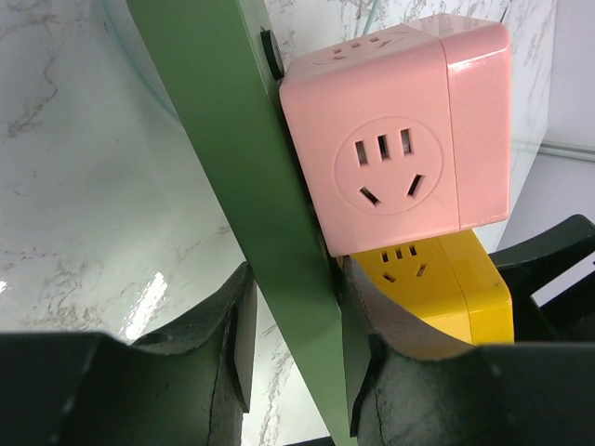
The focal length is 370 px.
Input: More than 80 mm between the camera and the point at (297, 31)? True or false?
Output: True
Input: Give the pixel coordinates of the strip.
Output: (243, 167)
